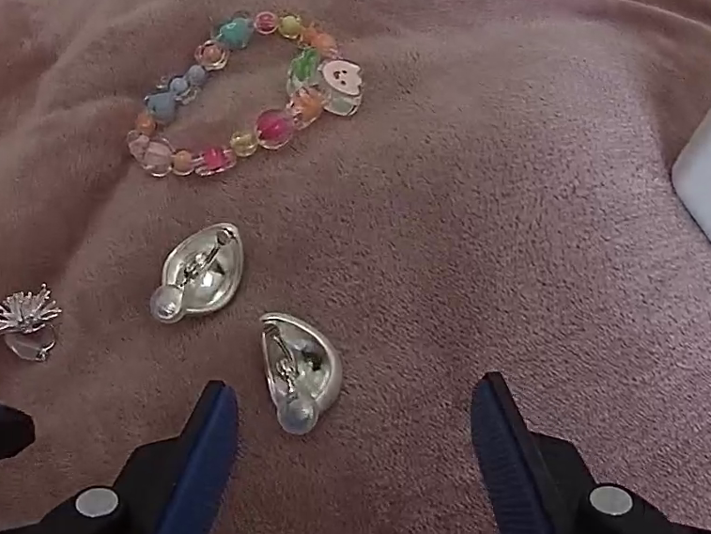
### Does dragging the silver pendant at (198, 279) leftward take it away from the middle of the image?
yes

### If you spun the picture half a turn, which of the silver pendant or the silver crescent earring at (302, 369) would sit lower in the frame?
the silver pendant

### The silver pendant never gets reached by a sideways scan starting at the image centre if the scan goes which way, right or left?
right

### Trimming the image from the top edge downward, which of the silver pendant or the silver crescent earring stays visible longer?
the silver crescent earring

